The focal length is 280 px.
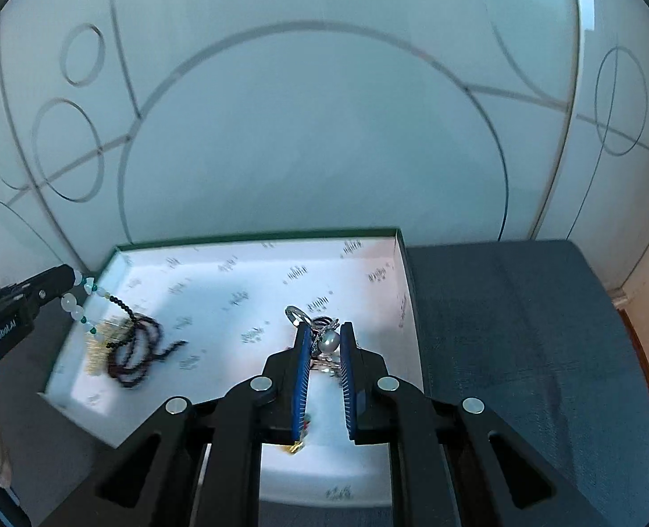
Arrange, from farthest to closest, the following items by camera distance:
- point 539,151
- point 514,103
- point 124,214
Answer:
point 124,214, point 539,151, point 514,103

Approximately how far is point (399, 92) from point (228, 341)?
0.841 ft

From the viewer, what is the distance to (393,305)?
0.219m

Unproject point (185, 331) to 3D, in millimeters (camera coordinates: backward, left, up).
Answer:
(-219, 124, -61)

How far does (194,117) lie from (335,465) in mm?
300

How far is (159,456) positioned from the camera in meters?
0.044

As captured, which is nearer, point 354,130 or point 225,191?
point 354,130

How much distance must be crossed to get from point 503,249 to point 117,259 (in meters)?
0.452

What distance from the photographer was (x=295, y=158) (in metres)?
0.245

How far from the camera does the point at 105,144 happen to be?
212 millimetres

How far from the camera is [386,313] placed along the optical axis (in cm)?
21.5

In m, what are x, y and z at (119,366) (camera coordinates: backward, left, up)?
(-0.185, 0.186, -0.093)

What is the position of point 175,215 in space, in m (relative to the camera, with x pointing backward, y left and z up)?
(-0.287, 0.176, 0.057)

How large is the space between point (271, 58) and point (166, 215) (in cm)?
21.3

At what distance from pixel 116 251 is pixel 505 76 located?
0.471 m

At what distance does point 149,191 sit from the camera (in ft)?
0.858

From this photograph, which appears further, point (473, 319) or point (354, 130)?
point (354, 130)

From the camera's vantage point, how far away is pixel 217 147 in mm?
233

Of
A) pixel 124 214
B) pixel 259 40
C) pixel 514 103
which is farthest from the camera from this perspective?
pixel 124 214

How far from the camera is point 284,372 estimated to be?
8.6 centimetres

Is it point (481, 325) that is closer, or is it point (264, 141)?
point (481, 325)

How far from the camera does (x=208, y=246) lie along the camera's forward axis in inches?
10.31

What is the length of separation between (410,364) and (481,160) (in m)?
0.216
